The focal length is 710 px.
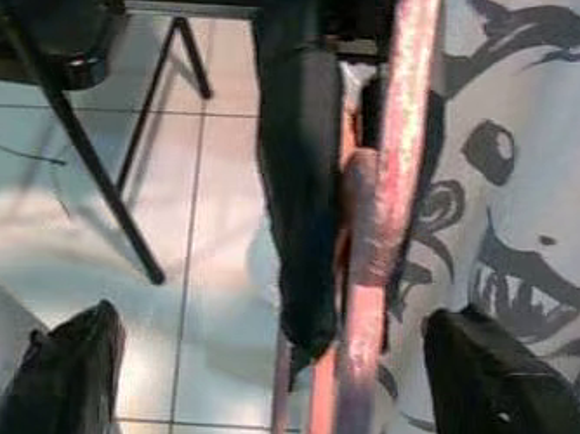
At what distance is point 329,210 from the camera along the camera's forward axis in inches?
4.29

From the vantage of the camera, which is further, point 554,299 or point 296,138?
point 554,299

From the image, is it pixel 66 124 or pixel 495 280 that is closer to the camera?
pixel 495 280

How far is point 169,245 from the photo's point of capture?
102.3cm

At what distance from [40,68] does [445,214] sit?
1.781 ft

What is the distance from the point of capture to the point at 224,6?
15.4cm

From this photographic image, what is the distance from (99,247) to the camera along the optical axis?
1014 mm

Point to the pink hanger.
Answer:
(393,190)

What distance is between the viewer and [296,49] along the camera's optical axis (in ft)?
0.419

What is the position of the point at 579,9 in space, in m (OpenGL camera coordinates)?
(0.111, 0.080, -0.289)

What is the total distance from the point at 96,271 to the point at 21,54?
13.90 inches

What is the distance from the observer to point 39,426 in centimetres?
7.4

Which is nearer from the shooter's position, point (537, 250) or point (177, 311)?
point (537, 250)

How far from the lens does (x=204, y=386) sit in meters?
0.905

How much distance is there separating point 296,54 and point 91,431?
0.246 ft

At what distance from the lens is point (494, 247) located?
37.0 centimetres

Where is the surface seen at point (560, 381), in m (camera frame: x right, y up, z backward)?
(0.033, -0.020, -0.088)

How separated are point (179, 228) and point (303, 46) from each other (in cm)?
93.0
